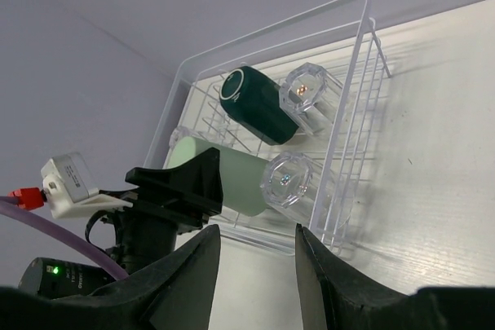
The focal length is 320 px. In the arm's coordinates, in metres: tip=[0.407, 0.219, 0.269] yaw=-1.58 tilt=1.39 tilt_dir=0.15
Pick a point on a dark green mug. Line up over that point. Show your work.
Dark green mug: at (249, 94)
Spot straight below the gripper: (432, 297)
Gap right in the image: about -0.134 m
Gap up in the image: about 0.254 m
Image right, in the arm's axes = (cos(yaw), sin(yaw)) = (cos(-1.58), sin(-1.58)) = (-0.009, -1.000)
Image up, in the arm's axes = (-sin(yaw), cos(yaw)) = (1.000, -0.009)
Move = gap right * image right + gap up * image up = -0.134 * (-0.009, -1.000) + 0.254 * (1.000, -0.009) = (0.255, 0.132) m
Goal = tip + move = (0.407, 0.219) + (0.255, 0.132) = (0.662, 0.351) m
Length of the move = sqrt(0.255^2 + 0.132^2) = 0.287 m
Lined up to begin with (within 0.02 m)? 0.287 >= 0.02, so no
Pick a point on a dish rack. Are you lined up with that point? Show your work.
Dish rack: at (354, 59)
Spot straight below the gripper: (432, 297)
Gap right in the image: about 0.005 m (measured in the arm's xy plane; from this camera angle, the point appears left of the landing spot)
Gap up in the image: about 0.231 m
Image right, in the arm's axes = (cos(yaw), sin(yaw)) = (cos(-1.58), sin(-1.58)) = (-0.009, -1.000)
Image up, in the arm's axes = (-sin(yaw), cos(yaw)) = (1.000, -0.009)
Move = gap right * image right + gap up * image up = 0.005 * (-0.009, -1.000) + 0.231 * (1.000, -0.009) = (0.231, -0.007) m
Goal = tip + move = (0.407, 0.219) + (0.231, -0.007) = (0.638, 0.212) m
Length of the move = sqrt(0.231^2 + (-0.007)^2) = 0.231 m
Lined up (within 0.02 m)? 0.231 >= 0.02, so no
